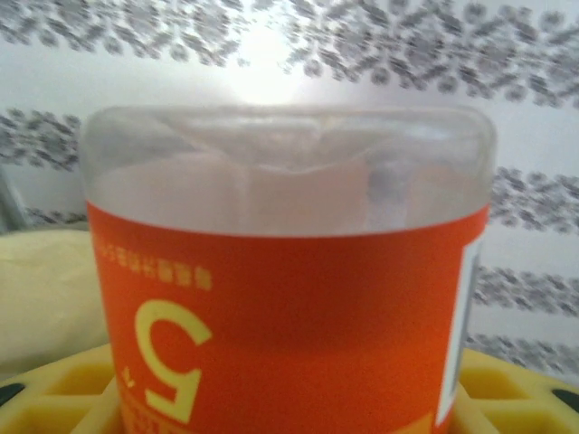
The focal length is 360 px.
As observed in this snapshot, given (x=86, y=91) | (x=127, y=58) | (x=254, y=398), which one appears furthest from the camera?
(x=86, y=91)

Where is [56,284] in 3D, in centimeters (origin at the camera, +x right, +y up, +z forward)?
(-23.2, -6.6, 36.0)

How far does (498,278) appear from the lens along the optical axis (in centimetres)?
44.5

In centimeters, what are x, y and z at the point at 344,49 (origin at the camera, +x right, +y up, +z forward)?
(5.1, 14.5, 30.0)

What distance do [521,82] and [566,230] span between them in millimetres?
191

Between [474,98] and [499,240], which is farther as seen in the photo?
[499,240]

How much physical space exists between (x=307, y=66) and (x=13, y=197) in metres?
0.392

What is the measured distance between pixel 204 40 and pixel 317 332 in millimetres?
319

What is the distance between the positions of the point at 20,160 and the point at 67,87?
0.406 feet

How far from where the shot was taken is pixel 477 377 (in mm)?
68

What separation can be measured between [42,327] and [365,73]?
402 millimetres

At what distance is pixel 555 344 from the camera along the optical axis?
0.515 meters

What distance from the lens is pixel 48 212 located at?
450 mm

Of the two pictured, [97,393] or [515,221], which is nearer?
[97,393]

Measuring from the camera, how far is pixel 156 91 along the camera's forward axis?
340mm

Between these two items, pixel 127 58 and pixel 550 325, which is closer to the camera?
pixel 127 58

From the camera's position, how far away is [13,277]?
0.342 meters

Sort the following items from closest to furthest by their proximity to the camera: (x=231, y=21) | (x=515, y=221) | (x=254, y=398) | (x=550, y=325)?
(x=254, y=398)
(x=231, y=21)
(x=515, y=221)
(x=550, y=325)

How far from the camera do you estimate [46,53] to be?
325mm

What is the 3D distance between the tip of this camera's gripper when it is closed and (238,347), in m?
0.050

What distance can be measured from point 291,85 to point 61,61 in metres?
0.217

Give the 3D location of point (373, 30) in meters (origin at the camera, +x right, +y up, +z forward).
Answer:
(0.073, 0.155, 0.289)

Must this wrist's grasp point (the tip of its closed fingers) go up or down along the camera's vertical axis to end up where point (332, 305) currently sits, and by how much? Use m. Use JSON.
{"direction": "up", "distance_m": 0.023}

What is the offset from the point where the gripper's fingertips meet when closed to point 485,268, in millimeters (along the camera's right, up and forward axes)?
(250, -27, 345)

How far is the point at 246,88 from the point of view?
32.9cm

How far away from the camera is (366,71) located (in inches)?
12.19

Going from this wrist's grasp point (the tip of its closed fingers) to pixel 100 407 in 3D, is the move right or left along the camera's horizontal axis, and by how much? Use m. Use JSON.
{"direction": "left", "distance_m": 0.031}
